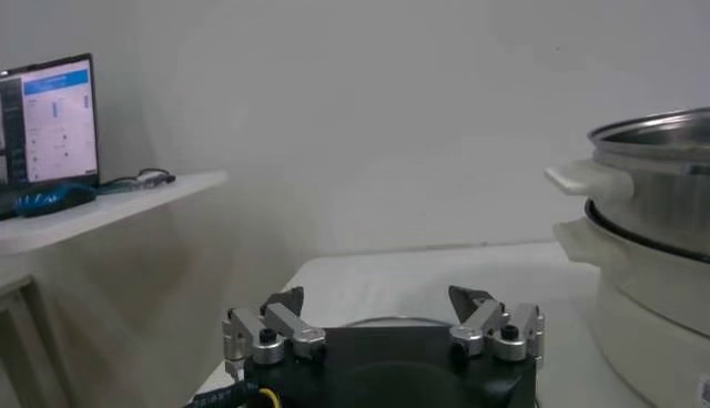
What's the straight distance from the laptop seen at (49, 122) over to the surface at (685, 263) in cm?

97.1

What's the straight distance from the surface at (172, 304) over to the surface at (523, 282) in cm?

78.7

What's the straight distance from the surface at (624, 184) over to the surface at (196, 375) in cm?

99.9

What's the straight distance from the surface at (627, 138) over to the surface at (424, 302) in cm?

31.4

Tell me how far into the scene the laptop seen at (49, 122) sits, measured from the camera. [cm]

70.9

